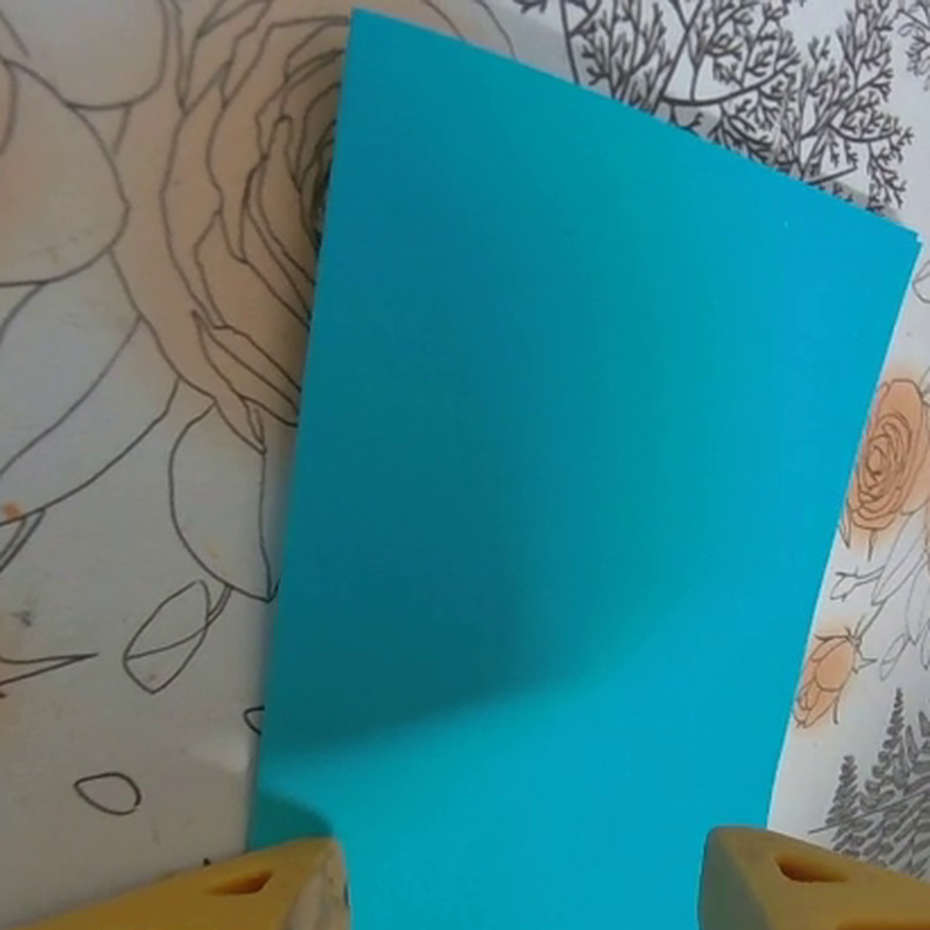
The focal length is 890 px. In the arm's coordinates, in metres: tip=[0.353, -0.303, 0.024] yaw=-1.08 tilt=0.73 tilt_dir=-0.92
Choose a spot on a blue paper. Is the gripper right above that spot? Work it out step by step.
Blue paper: at (600, 338)
Where the gripper would land: (451, 822)
Error right in the picture ≈ 0.022 m
Error up in the picture ≈ 0.053 m
Picture right, in the arm's axes = (cos(yaw), sin(yaw)) = (cos(-1.08), sin(-1.08)) = (0.471, -0.882)
Picture up, in the arm's axes = (-sin(yaw), cos(yaw)) = (0.882, 0.471)
Move = error right * picture right + error up * picture up = 0.022 * (0.471, -0.882) + 0.053 * (0.882, 0.471) = (0.057, 0.006) m
New position = tip + move = (0.353, -0.303) + (0.057, 0.006) = (0.410, -0.297) m
Length of the move = sqrt(0.057^2 + 0.006^2) = 0.057 m
Lined up (within 0.02 m)? 0.057 >= 0.02, so no
